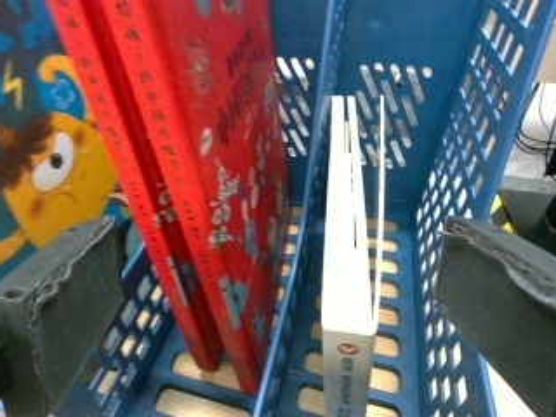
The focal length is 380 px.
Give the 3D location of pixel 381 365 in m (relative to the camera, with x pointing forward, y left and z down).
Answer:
(0.244, -0.065, 0.100)

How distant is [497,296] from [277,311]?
0.669 ft

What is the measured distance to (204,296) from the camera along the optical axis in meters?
0.202

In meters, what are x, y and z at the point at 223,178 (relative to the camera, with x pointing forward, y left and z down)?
(0.154, 0.023, -0.013)

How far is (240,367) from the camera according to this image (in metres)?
0.203

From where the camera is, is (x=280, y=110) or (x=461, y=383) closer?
(x=461, y=383)

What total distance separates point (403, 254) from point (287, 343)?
14.4 cm

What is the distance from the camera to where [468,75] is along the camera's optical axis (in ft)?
0.810

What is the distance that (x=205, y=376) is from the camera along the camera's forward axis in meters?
0.235

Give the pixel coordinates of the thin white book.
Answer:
[350, 252]

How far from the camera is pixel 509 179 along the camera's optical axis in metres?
1.420

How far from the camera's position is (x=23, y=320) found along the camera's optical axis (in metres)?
0.056

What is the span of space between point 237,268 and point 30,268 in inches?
4.50

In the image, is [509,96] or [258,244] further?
[258,244]

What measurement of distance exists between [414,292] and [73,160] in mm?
245

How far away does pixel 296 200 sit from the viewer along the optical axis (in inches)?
13.93

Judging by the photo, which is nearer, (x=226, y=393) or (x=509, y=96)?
(x=509, y=96)

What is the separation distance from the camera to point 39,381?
0.195ft
